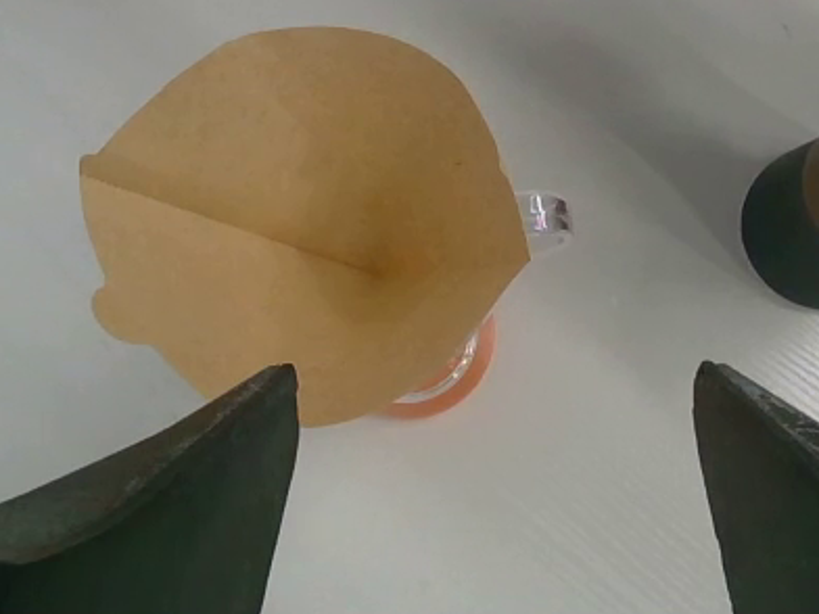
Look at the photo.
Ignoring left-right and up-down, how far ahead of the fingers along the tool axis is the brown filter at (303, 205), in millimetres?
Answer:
102
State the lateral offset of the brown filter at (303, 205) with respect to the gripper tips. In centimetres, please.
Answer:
left: 6.1
